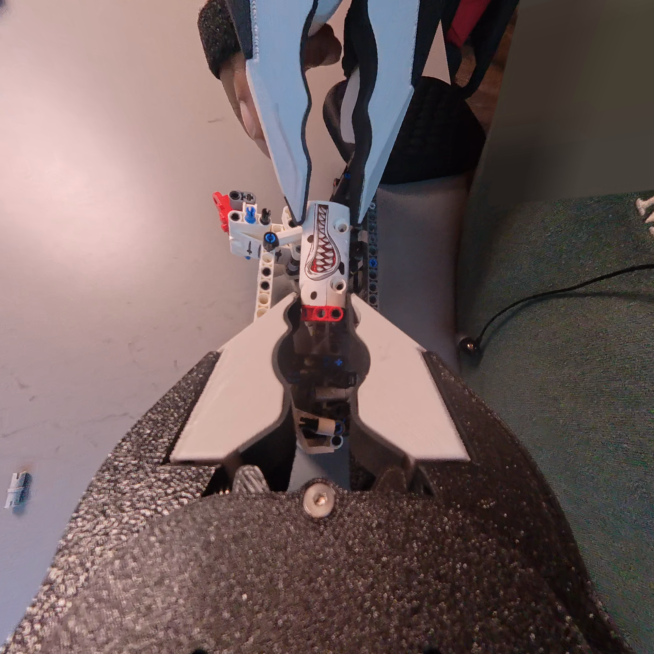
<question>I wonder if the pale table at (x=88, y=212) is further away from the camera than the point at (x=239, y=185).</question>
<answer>no</answer>
